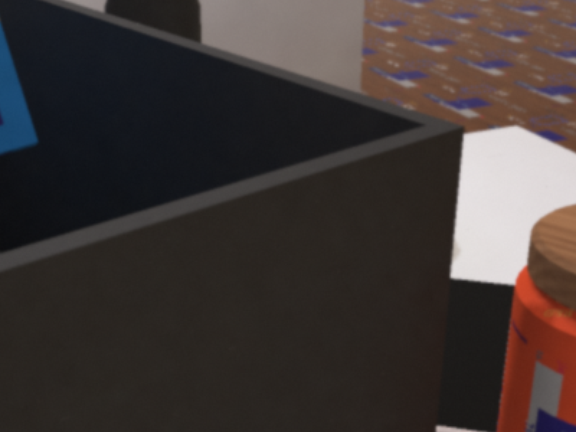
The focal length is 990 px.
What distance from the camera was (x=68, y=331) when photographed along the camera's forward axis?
0.753ft

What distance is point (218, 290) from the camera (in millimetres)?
258

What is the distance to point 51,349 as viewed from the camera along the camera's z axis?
0.228 meters

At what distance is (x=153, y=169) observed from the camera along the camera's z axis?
437mm

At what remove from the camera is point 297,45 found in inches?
41.17

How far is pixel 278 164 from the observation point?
0.367 meters

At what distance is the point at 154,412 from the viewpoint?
0.842 feet
